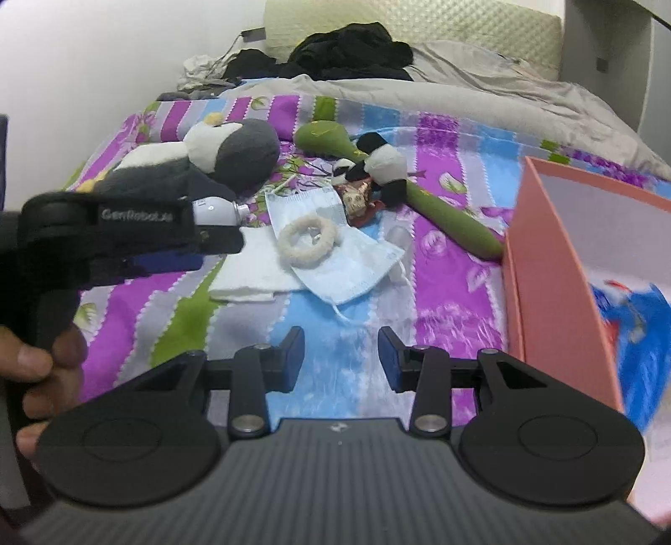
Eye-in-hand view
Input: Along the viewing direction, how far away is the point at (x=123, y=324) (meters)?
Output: around 0.258 metres
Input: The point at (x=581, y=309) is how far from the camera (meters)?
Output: around 0.119 metres
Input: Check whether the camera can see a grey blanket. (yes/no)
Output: yes
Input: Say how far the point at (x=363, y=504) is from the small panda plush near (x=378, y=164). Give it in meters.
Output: around 0.374 metres
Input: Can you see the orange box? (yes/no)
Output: yes
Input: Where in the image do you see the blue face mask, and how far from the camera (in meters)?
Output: (x=348, y=260), 0.314 metres
